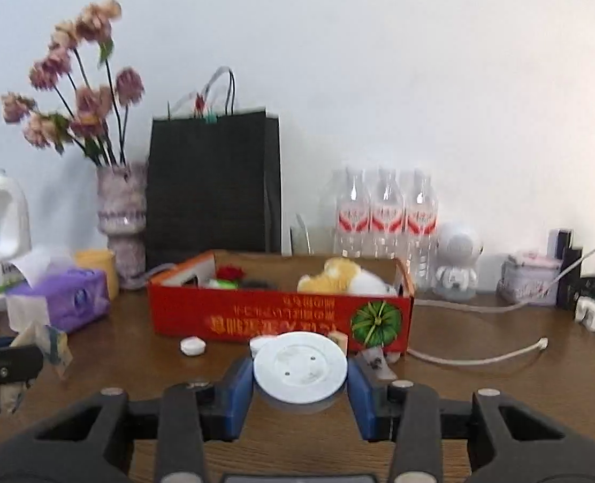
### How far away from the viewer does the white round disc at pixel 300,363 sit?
about 13.4cm

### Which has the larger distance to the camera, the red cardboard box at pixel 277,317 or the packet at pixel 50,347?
the red cardboard box

